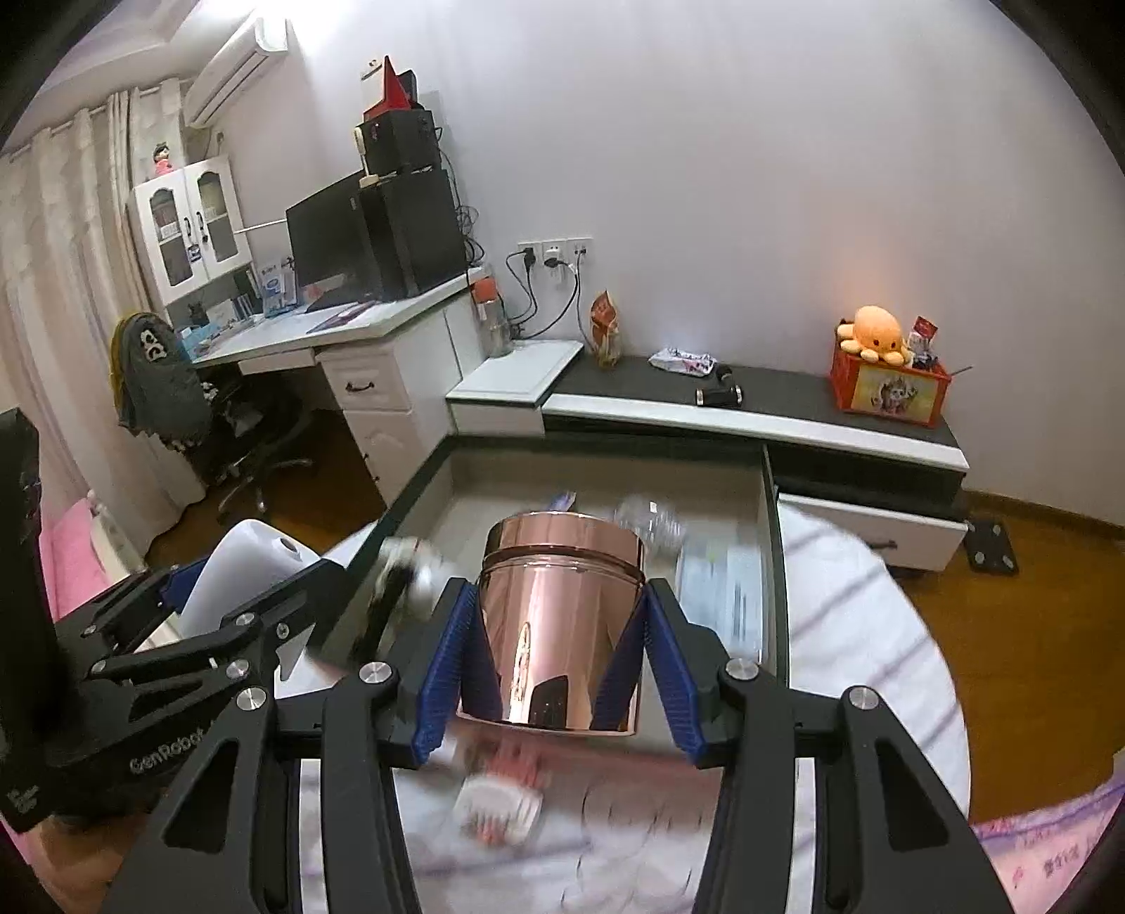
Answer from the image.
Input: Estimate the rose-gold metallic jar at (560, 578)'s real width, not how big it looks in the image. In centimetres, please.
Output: 3.4
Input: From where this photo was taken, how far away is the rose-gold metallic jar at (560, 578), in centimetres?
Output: 10.1
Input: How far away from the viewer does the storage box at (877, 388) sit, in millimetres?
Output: 869
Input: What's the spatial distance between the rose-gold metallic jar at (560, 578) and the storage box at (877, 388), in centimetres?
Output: 116.0
